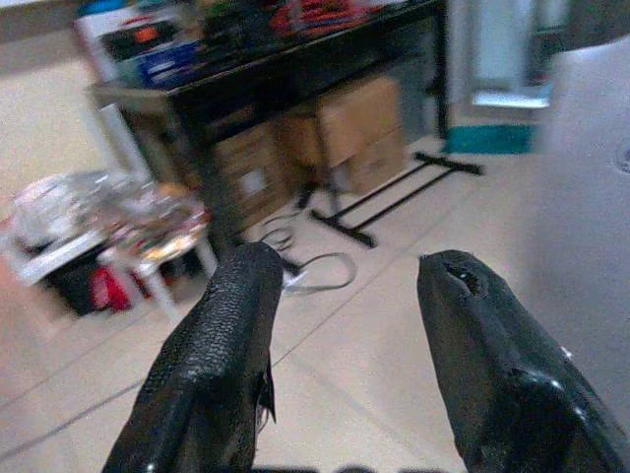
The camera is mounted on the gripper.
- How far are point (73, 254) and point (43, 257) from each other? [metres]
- 0.081 metres
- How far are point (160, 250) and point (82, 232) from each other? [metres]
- 0.370 metres
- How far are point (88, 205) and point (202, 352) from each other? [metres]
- 1.322 metres
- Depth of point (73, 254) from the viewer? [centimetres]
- 126.8 centimetres
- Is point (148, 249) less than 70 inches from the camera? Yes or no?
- Yes
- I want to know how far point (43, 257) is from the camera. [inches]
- 48.9 inches
